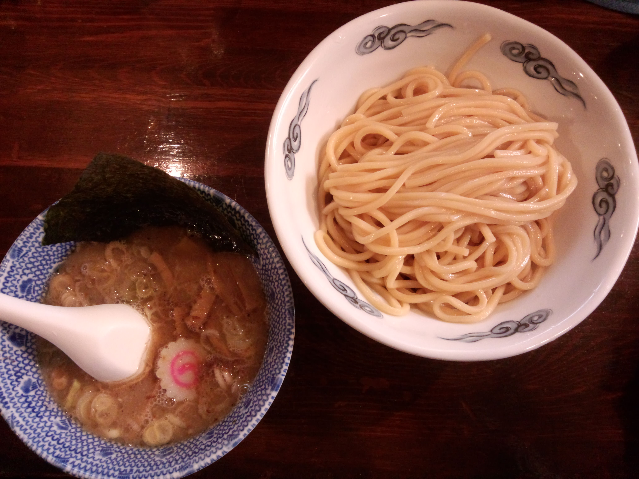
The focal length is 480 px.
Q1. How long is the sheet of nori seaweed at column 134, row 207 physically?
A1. It comes to about 0.110m.

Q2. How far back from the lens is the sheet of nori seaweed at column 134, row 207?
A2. It's 0.270m away.

